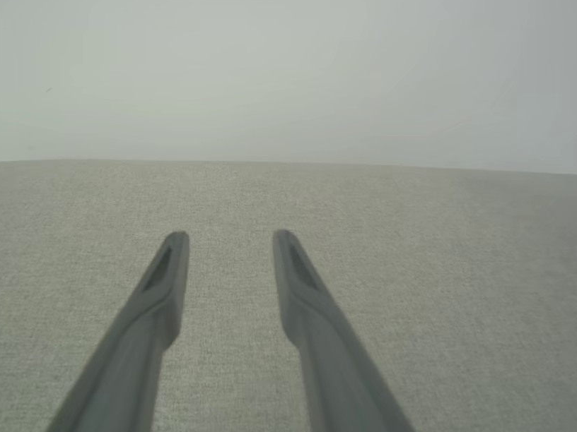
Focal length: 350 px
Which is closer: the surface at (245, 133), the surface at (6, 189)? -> The surface at (6, 189)
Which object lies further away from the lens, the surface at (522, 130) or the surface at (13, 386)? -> The surface at (522, 130)
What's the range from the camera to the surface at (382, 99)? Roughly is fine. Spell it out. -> Sixty-six centimetres
